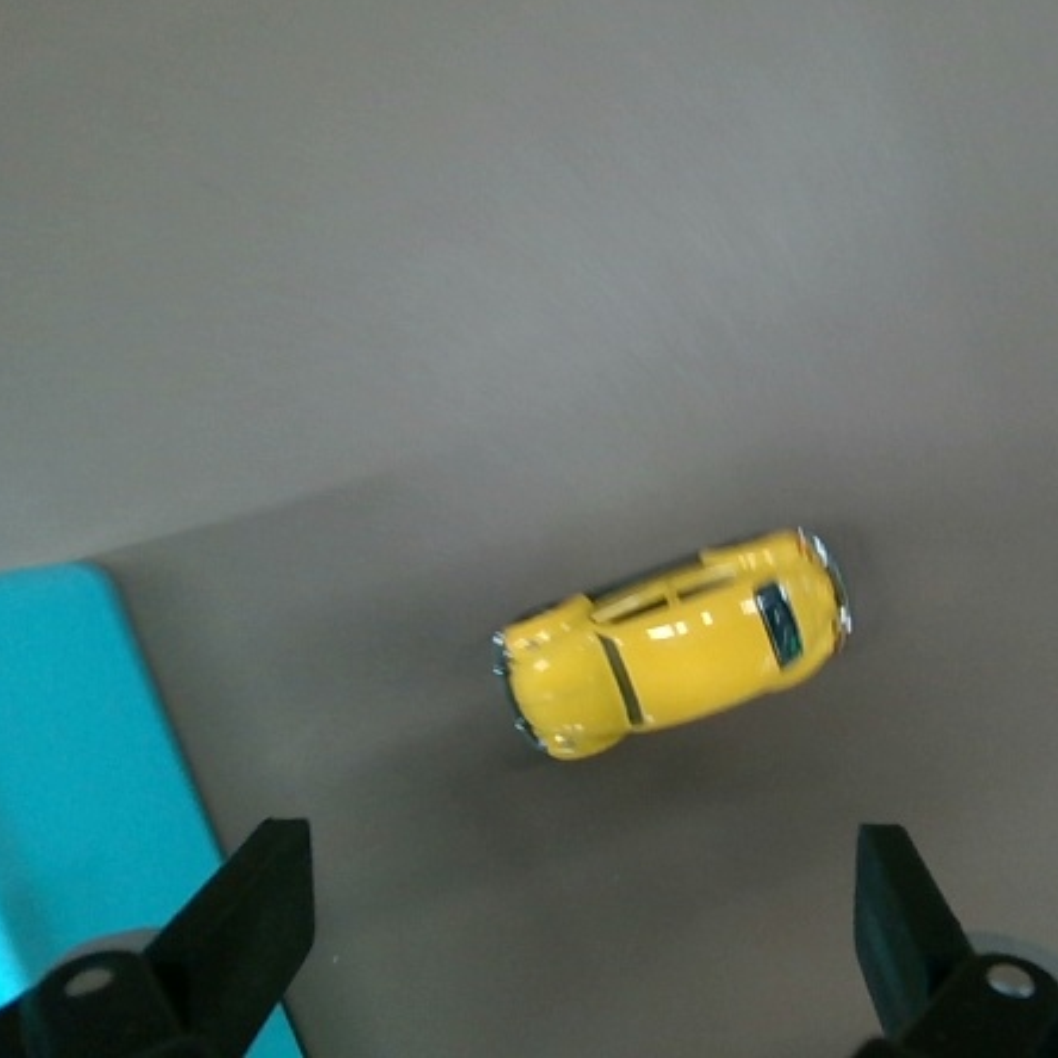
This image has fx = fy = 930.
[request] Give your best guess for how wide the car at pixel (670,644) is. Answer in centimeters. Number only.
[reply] 4.5
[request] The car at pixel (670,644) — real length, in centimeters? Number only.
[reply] 10.8
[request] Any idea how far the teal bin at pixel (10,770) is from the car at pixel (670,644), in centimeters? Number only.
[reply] 17.3
